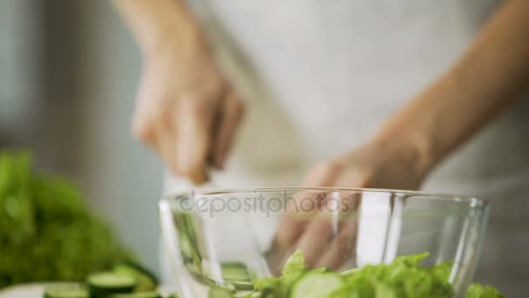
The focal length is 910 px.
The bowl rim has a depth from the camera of 24.3 inches.
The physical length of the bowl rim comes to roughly 8.9 inches.
